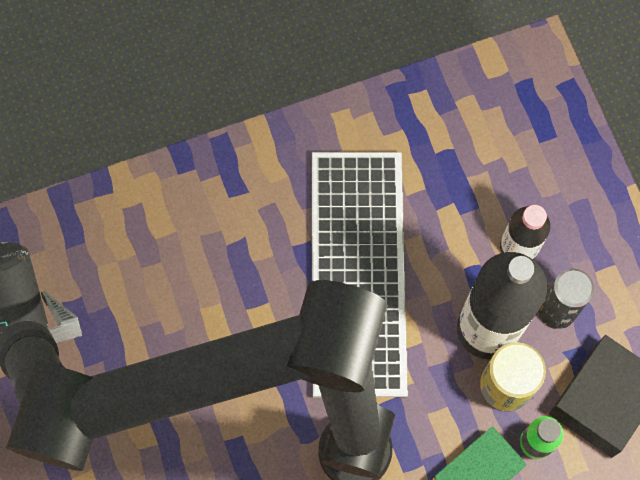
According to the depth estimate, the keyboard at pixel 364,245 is 1.96 metres from the camera.
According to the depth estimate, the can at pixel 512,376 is 1.82 metres from the camera.
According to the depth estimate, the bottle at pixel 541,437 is 1.80 metres from the camera.
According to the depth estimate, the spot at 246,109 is 2.90 metres from the camera.
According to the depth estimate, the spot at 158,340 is 1.94 metres from the camera.
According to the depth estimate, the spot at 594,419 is 1.85 metres from the camera.
